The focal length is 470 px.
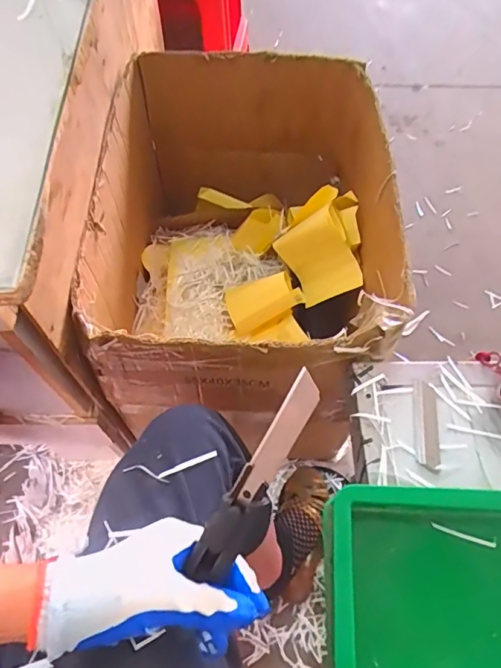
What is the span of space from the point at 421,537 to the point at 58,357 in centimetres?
44.3

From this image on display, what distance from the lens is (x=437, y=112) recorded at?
1.607 m

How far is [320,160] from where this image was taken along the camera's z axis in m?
0.990

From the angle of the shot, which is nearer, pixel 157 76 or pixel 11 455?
pixel 157 76

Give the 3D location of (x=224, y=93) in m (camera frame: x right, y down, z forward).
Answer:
(-0.049, -0.447, 0.872)

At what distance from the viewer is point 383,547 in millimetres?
457

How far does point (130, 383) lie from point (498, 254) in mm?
1137

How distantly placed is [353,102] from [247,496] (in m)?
0.709

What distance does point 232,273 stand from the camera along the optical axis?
2.965 ft

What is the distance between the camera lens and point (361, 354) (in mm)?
587

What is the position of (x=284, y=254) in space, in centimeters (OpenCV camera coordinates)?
(6.2, -14.3, 84.5)

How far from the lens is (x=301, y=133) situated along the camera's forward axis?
952 mm

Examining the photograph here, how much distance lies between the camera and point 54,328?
20.61 inches

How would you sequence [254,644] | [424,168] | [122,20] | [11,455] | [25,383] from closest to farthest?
[25,383] < [122,20] < [254,644] < [11,455] < [424,168]

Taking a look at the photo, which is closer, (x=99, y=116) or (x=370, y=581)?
(x=370, y=581)

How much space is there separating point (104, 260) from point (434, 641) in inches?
23.16

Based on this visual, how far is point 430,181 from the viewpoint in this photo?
4.827ft

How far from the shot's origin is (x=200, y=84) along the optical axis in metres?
0.846

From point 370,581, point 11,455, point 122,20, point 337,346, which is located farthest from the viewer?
point 11,455

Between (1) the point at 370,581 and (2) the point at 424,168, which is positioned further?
(2) the point at 424,168

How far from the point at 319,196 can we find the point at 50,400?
55.3 centimetres

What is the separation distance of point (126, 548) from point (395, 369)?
14.73 inches

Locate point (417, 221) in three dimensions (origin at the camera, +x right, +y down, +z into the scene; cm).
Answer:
(48.9, -32.8, 136.9)
